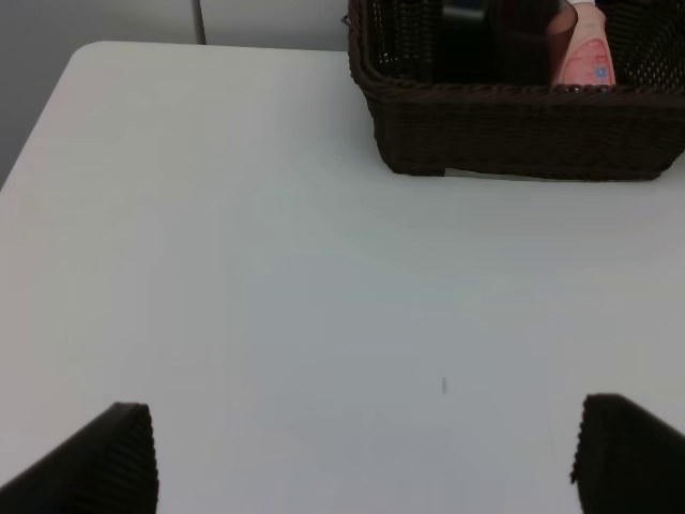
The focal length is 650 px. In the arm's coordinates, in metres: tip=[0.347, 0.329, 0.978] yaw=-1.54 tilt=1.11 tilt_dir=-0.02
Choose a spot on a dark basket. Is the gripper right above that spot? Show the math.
Dark basket: at (622, 133)
Spot straight below the gripper: below the image
Gap right in the image: about 0.222 m
Gap up in the image: about 0.327 m
Image right, in the arm's axes = (cos(yaw), sin(yaw)) = (cos(-1.54), sin(-1.54)) = (0.031, -1.000)
Image up, in the arm's axes = (-sin(yaw), cos(yaw)) = (1.000, 0.031)
Move = gap right * image right + gap up * image up = 0.222 * (0.031, -1.000) + 0.327 * (1.000, 0.031) = (0.334, -0.212) m
New position = tip + move = (0.347, 0.329) + (0.334, -0.212) = (0.681, 0.117) m
Distance to move = sqrt(0.334^2 + (-0.212)^2) = 0.396 m
Lined up (within 0.02 m)? 0.396 >= 0.02, so no
